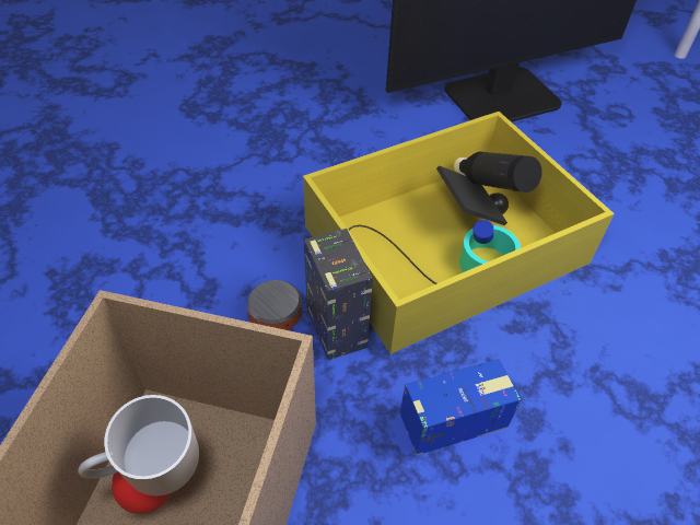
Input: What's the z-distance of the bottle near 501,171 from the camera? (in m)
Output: 1.007 metres.
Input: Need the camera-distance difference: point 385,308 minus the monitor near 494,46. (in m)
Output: -0.368 metres.
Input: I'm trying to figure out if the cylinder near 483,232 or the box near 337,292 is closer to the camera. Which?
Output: The box.
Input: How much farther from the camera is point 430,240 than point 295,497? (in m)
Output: 0.294 metres.
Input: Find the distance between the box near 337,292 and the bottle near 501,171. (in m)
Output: 0.377 metres.
